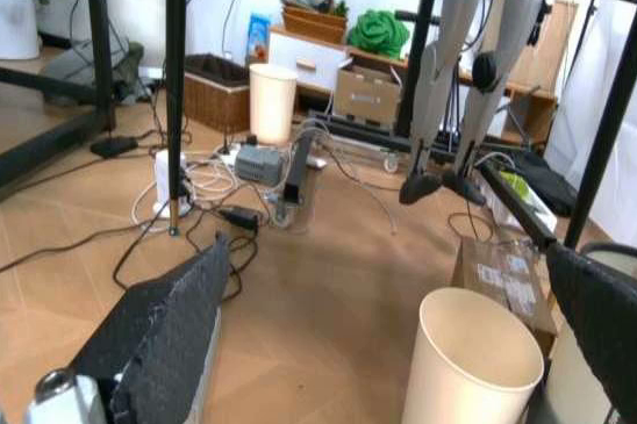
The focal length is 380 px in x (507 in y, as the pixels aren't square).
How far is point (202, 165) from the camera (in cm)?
162.8
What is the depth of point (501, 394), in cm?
59.0
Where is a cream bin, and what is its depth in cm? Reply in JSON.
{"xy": [469, 390], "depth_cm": 60.0}
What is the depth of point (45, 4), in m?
2.428
